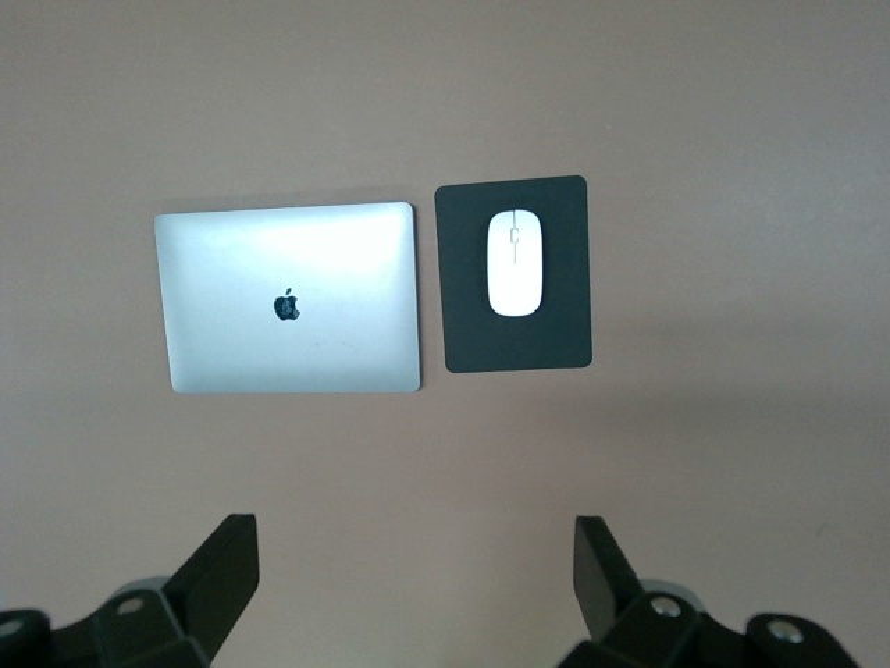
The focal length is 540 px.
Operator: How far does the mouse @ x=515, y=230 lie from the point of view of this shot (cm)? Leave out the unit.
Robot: 58.2
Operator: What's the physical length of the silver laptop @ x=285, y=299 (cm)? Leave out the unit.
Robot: 30.4
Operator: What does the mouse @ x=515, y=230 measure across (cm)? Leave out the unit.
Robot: 6.0
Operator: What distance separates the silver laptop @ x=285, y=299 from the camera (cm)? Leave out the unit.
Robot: 61.7
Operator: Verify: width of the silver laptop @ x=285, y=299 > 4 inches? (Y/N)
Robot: Y
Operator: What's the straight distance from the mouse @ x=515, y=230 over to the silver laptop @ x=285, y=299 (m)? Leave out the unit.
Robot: 0.271
